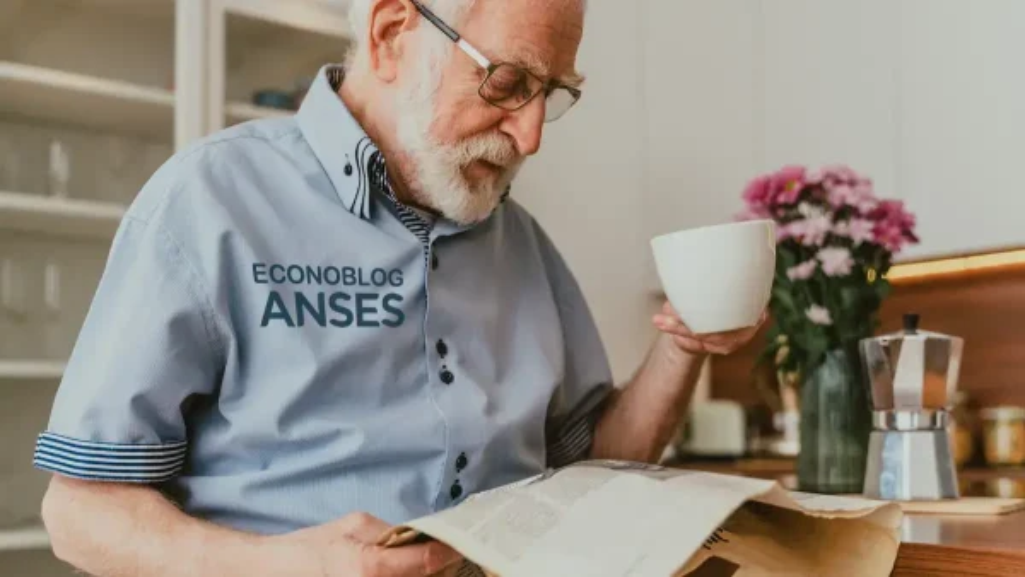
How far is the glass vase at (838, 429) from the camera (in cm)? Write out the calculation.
Edge pixels: (839, 348), (832, 494)
Real span ≈ 18.8 cm
Apparent span = √((839 − 832)² + (494 − 348)²) = 146 px
Focal length ≈ 1070 px
Depth = focal length × real span ÷ apparent span = 1070 × 18.8 ÷ 146 = 137.8 cm
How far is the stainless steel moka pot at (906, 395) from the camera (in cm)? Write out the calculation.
Edge pixels: (912, 313), (912, 501)
Real span ≈ 20.9 cm
Apparent span = 501 − 313 = 188 px
Depth = focal length × real span ÷ apparent span = 1070 × 20.9 ÷ 188 = 119.0 cm
